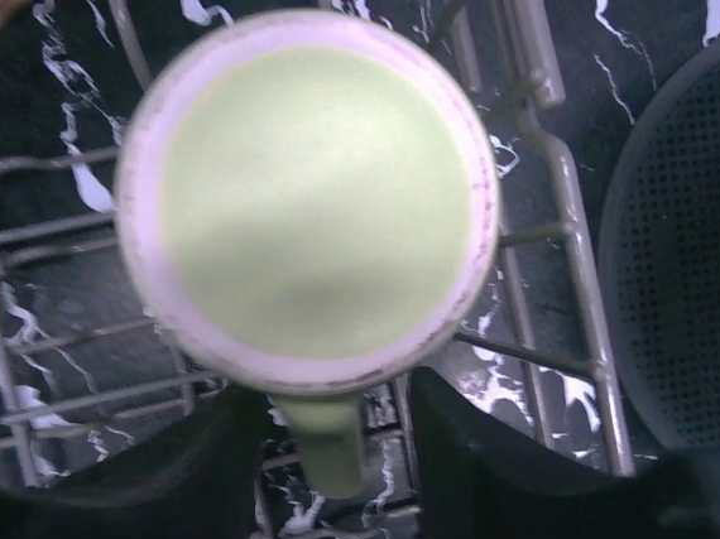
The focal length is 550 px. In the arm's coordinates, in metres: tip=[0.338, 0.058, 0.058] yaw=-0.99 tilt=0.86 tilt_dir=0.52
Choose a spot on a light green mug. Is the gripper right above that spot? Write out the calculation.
Light green mug: at (308, 186)
Going straight down, the gripper lands at: (337, 378)
Offset right in the picture ≈ -0.009 m
Offset up in the picture ≈ 0.039 m
Picture right, in the arm's axes = (cos(yaw), sin(yaw)) = (cos(-0.99), sin(-0.99)) = (0.549, -0.836)
Picture up, in the arm's axes = (-sin(yaw), cos(yaw)) = (0.836, 0.549)
Move = offset right × picture right + offset up × picture up = -0.009 × (0.549, -0.836) + 0.039 × (0.836, 0.549) = (0.028, 0.029) m
Goal = tip + move = (0.338, 0.058) + (0.028, 0.029) = (0.366, 0.087) m
Distance to move = √(0.028² + 0.029²) = 0.040 m
Lined up (within 0.02 m)? 0.040 ≥ 0.02, so no
